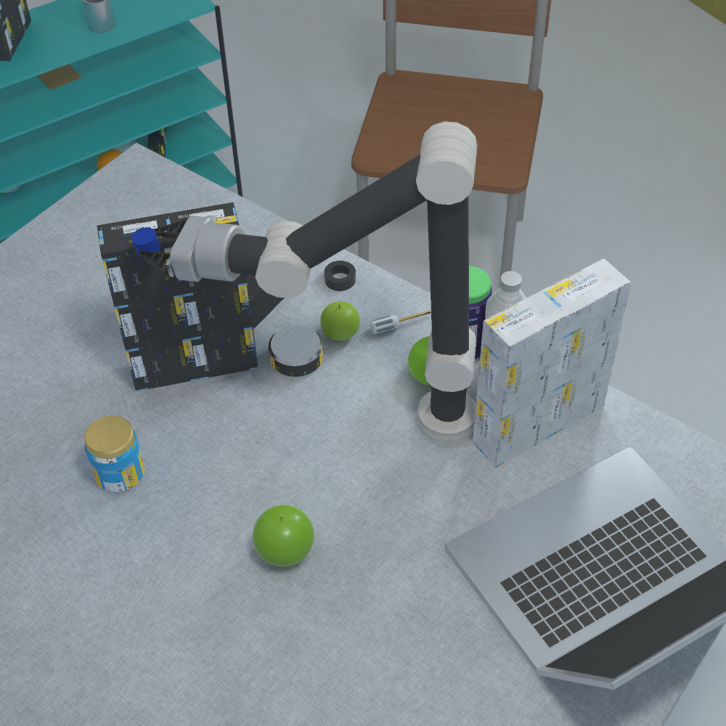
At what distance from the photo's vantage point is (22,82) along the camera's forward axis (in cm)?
297.8

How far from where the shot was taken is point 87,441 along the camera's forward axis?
1.648 meters

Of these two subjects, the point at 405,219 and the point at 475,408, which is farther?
the point at 405,219

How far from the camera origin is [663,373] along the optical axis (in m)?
3.063

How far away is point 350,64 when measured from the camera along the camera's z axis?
396.1 centimetres

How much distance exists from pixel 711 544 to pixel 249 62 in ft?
9.223

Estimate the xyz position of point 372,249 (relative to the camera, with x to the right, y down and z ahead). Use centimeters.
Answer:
(2.6, -32.4, 338.1)

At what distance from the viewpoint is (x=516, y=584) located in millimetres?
1584

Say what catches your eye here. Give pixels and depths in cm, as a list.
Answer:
- laptop (598, 573): 159.2 cm
- cylinder (145, 240): 155.2 cm

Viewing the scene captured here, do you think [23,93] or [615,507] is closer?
[615,507]

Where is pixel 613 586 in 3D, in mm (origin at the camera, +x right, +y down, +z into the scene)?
(334, 299, 1578)

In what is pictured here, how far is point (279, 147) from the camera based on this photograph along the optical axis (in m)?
3.687

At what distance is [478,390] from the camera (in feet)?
5.438

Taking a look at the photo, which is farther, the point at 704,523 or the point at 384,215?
the point at 704,523

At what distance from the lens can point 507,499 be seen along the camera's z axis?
168.7 centimetres

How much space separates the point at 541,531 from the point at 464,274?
0.385 metres

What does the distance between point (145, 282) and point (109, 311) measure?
11.79 inches

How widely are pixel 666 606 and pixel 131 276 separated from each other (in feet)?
2.760
